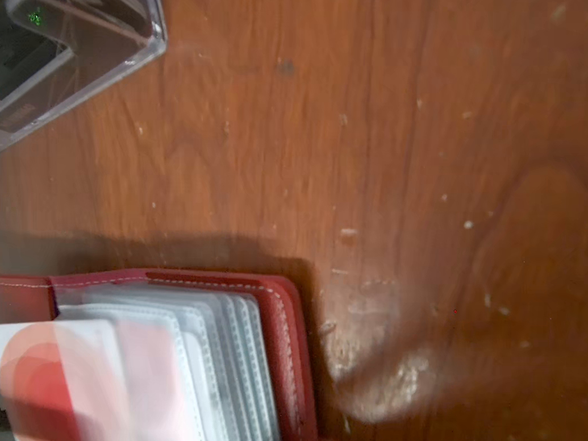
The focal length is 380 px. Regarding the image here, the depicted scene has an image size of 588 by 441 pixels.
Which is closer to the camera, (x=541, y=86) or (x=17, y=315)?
(x=541, y=86)

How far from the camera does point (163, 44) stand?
0.344 ft

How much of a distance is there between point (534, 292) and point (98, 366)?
0.110 m

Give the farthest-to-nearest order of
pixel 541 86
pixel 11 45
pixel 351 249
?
pixel 11 45, pixel 351 249, pixel 541 86

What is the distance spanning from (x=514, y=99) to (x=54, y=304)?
0.485ft

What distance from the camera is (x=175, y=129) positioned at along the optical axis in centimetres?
10.8

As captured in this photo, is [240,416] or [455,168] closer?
[455,168]

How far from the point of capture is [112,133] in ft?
0.409

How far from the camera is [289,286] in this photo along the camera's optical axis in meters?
0.091

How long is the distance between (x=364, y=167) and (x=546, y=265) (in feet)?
0.121

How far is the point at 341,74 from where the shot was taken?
0.079 meters

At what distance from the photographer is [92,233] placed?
0.142 metres

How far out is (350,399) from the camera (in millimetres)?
90

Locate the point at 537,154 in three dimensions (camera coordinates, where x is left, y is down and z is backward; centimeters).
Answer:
(-4.0, -1.0, -6.2)

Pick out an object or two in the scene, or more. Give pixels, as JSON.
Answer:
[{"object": "clear sleeves", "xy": [221, 345]}]

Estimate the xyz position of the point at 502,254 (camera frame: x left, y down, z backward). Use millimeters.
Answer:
(-37, 6, -67)

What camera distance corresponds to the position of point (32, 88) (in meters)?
0.126

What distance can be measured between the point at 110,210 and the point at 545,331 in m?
0.128
